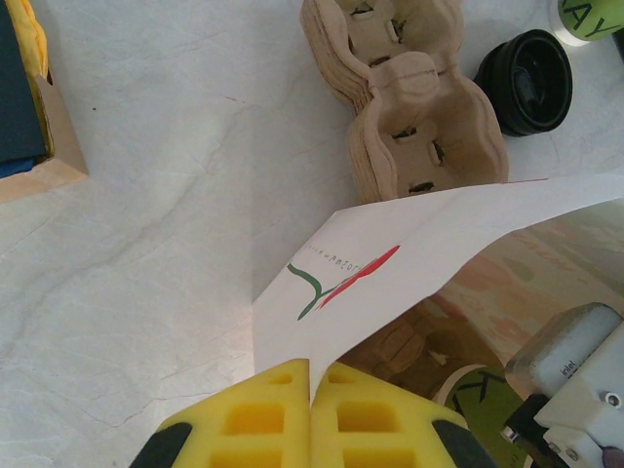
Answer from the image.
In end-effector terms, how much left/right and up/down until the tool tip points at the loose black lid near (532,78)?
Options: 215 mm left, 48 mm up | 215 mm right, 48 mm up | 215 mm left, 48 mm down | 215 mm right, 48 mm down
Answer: 215 mm right, 48 mm up
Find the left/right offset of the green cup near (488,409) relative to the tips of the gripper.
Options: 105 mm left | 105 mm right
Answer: 105 mm right
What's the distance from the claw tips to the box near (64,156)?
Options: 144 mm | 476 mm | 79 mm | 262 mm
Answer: 262 mm
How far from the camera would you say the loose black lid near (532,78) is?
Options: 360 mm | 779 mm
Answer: 360 mm
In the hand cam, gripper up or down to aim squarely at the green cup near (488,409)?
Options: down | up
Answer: down
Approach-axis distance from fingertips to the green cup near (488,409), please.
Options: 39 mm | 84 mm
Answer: 84 mm
